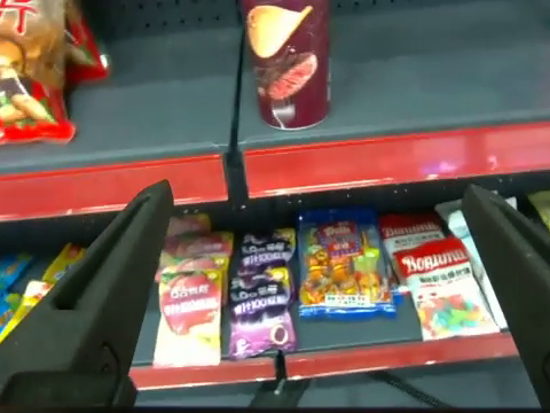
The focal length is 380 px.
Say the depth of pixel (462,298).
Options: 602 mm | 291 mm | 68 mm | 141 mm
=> 602 mm
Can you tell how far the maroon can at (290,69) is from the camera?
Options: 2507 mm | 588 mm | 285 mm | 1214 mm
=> 285 mm
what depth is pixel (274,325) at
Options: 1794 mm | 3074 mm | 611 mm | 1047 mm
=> 611 mm
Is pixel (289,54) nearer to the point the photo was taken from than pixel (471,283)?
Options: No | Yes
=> Yes
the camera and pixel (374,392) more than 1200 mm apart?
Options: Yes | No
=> No
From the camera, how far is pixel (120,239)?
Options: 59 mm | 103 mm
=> 103 mm
